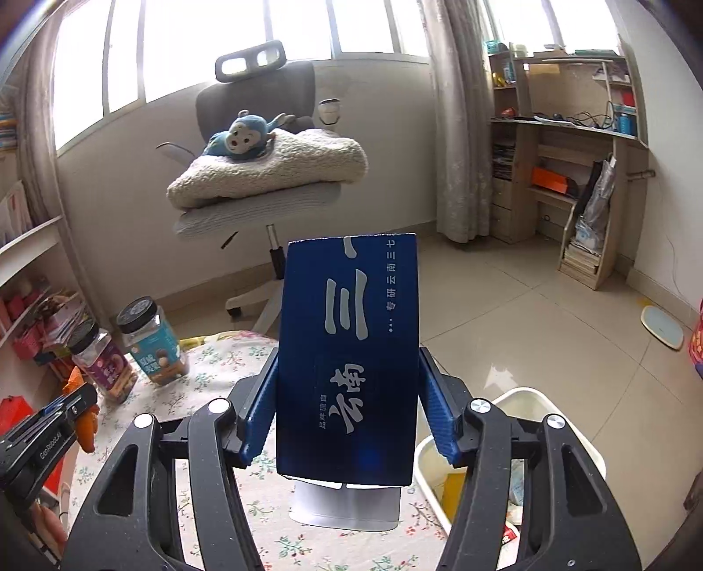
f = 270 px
How far away does the spot at (238,170) sit from the point where this was shot? Use millimetres.

~581 mm.

Which is further off, the spot at (576,270) or the spot at (256,423)?

The spot at (576,270).

Kindly provide the distance between the spot at (249,258) and the spot at (256,423). Use millimetres.

~1333 mm.

